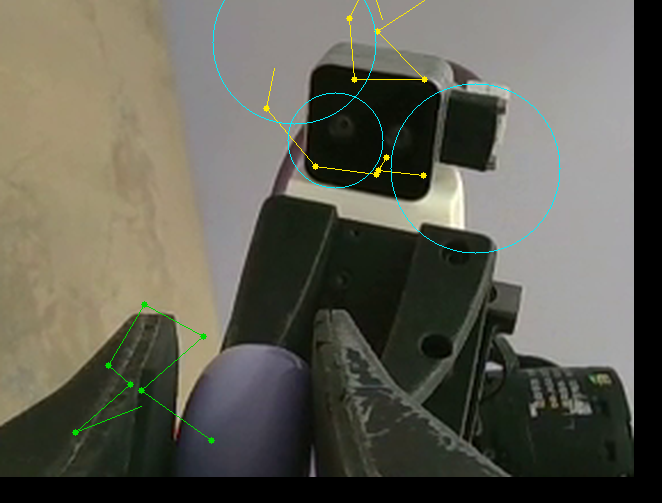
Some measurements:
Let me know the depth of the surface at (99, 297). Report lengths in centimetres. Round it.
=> 50 cm.
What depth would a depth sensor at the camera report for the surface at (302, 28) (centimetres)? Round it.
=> 78 cm.
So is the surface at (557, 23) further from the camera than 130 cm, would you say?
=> Nope.
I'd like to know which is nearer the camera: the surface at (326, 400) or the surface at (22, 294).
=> The surface at (326, 400).
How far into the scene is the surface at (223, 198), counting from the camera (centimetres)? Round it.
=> 78 cm.
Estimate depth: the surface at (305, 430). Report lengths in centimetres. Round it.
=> 14 cm.
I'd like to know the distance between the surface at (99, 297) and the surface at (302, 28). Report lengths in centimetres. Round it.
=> 37 cm.
